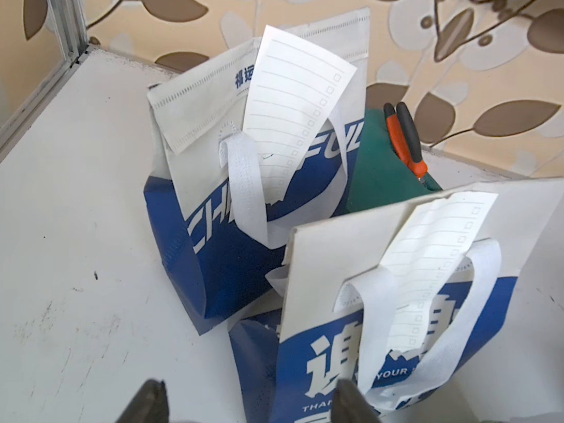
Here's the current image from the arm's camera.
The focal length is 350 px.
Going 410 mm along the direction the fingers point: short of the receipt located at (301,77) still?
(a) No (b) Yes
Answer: (a) No
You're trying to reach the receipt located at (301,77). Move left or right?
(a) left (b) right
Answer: (b) right
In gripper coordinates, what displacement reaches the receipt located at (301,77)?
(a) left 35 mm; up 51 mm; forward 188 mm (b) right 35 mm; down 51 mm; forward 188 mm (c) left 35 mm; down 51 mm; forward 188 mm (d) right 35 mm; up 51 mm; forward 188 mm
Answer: (d) right 35 mm; up 51 mm; forward 188 mm
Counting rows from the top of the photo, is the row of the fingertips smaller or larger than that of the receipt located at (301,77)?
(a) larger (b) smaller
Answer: (a) larger
